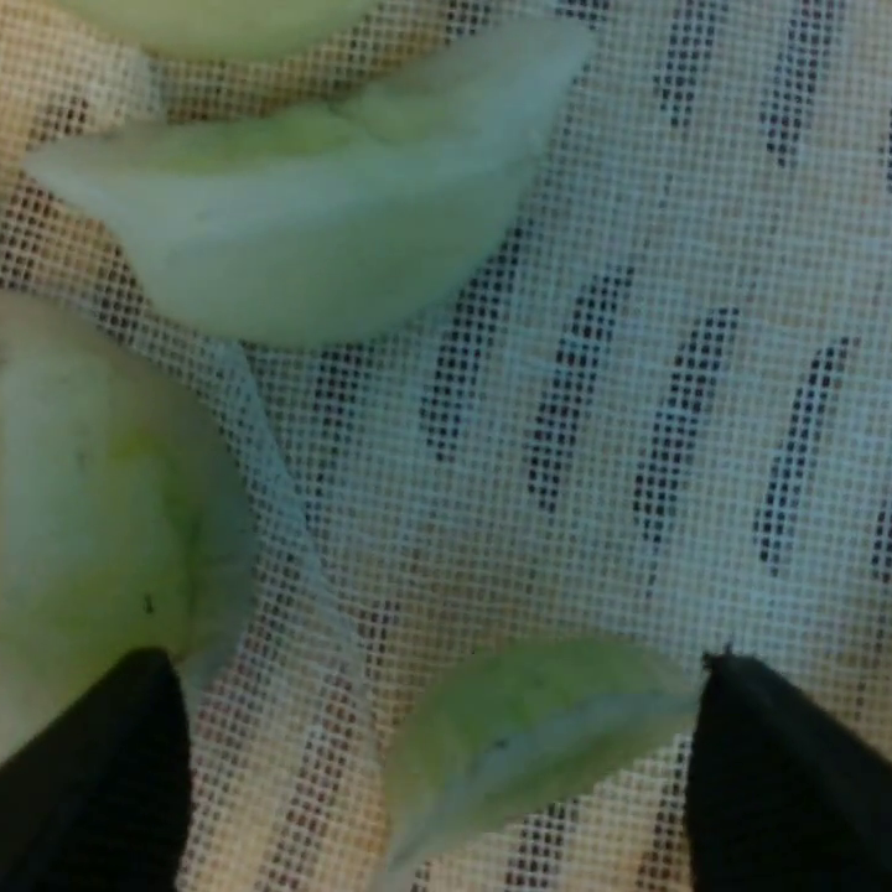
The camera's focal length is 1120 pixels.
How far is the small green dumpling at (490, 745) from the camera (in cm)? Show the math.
Physical span ≈ 3.7 cm
Opposite edges: (385, 802), (661, 654)
Apparent span = √((661 − 385)² + (802 − 654)²) = 313 px
Distance from the camera = focal length × physical span ÷ apparent span = 1120 × 3.7 ÷ 313 = 13.2 cm
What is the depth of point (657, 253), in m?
0.139
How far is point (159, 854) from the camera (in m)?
0.109
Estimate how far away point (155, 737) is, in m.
0.107
